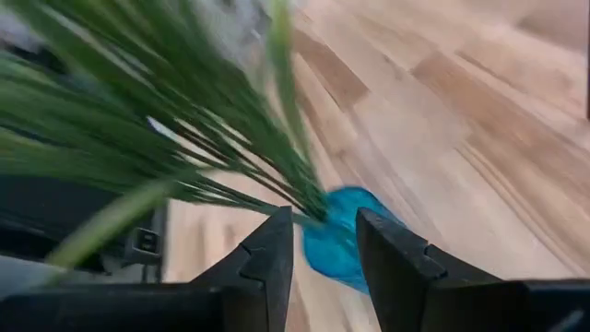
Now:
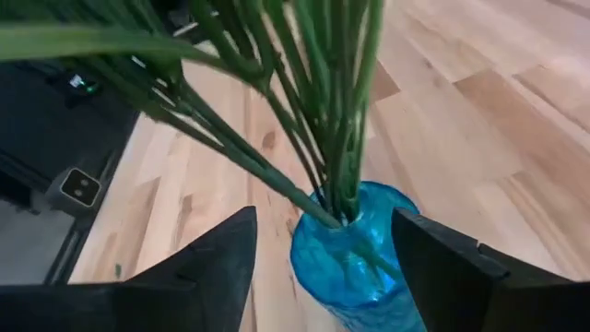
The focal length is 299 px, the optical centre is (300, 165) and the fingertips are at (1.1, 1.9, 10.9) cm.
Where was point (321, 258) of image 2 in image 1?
[324, 249]
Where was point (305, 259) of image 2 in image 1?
[314, 253]
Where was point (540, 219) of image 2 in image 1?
[487, 168]
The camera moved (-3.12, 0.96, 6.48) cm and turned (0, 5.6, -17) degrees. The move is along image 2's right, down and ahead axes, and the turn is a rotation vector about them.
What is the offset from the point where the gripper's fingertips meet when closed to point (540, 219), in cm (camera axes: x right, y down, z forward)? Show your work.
Match in image 1: (487, 168)
Lens distortion: small
Corrected for the turn = (487, 168) rotated by (0, -5.6, 17) degrees = (441, 215)
Disparity in x = 441 - 540 = -99 px
Pixels from centre = 441 - 300 = 141 px
Depth = (focal length · move right - pixels from centre · move ahead) / disparity = (299 · (-3.12) - 141 · 6.48) / (-99) = (-932.88 - 913.68) / (-99) = -1846.56 / (-99) = 18.7 cm
Right of the camera ≈ 15.2 cm
Down from the camera ≈ 3.4 cm
From the fingertips = (right, down, depth) - fingertips = (15.2, 3.4, 18.7) - (1.1, 1.9, 10.9) = (14.1, 1.5, 7.8) cm
Would the fingertips close on that exact spot? no
